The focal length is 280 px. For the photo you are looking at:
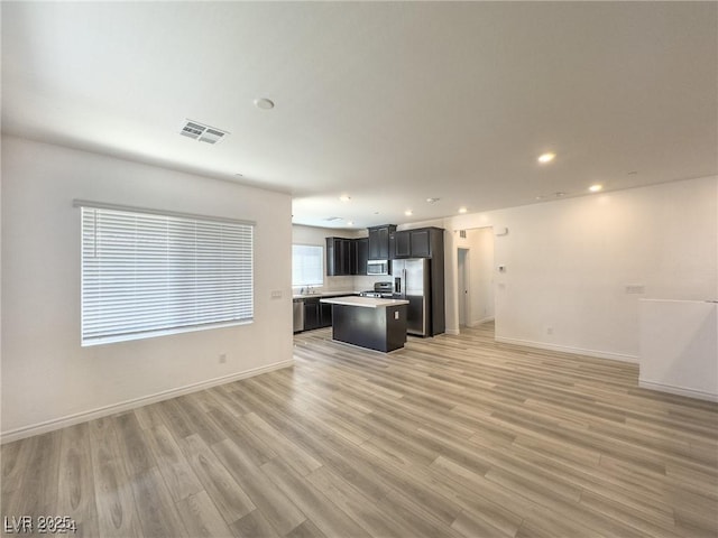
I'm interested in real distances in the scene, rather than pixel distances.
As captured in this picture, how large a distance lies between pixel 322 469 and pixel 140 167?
3590mm

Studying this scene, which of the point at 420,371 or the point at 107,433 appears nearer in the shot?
the point at 107,433

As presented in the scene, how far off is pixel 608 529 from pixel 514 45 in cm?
274

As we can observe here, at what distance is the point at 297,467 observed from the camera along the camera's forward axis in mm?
2125

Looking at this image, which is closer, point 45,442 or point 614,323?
point 45,442

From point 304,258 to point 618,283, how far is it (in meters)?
6.53

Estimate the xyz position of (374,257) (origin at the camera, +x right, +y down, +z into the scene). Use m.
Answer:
(0.41, -0.32, 7.71)

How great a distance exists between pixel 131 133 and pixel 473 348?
19.0 feet

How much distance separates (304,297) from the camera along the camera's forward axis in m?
7.00

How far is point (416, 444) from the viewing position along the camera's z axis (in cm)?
240

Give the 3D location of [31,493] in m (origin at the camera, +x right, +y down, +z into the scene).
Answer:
(-2.18, 1.50, 1.89)

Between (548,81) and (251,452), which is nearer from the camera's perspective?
(548,81)

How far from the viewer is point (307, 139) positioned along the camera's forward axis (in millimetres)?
2635

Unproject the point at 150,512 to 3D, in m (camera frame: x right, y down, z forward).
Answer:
(-1.28, 1.50, 1.74)

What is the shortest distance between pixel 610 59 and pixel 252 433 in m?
3.79

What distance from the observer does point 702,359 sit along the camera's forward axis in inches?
127

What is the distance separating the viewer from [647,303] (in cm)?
353

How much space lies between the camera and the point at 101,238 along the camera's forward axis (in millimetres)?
2984

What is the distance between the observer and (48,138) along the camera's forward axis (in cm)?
259

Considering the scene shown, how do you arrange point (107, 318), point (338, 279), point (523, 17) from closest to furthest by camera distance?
point (523, 17) < point (107, 318) < point (338, 279)

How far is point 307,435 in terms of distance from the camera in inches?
101

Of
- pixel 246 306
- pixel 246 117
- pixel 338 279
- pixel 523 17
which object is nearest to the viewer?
pixel 523 17

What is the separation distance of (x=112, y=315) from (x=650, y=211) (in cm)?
729
